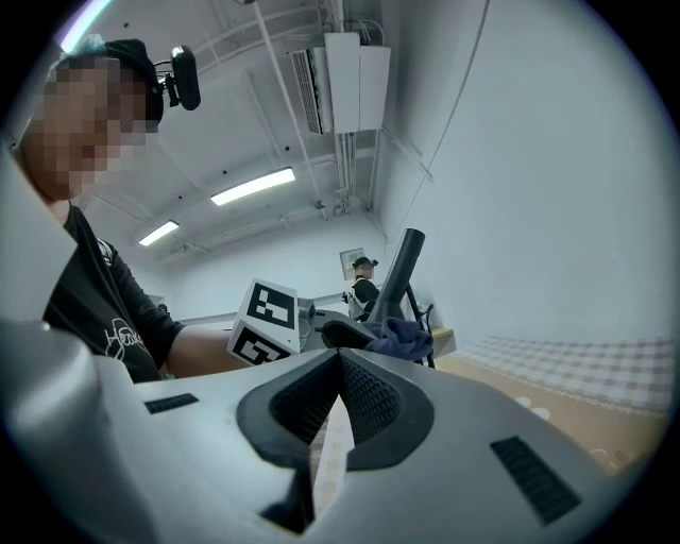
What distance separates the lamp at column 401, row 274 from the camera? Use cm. Roughly 29 cm.
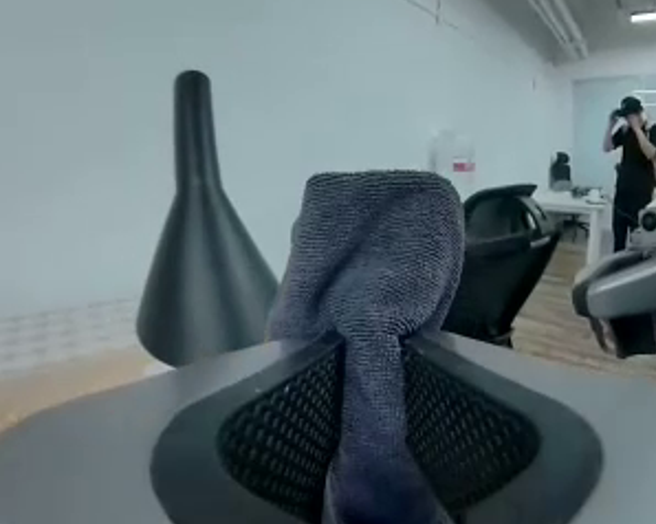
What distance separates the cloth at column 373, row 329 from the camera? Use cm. Roughly 10 cm.
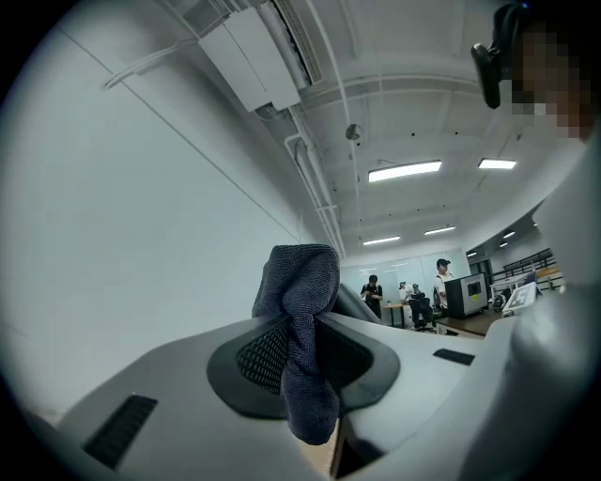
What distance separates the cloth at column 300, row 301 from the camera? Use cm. Roughly 10 cm.
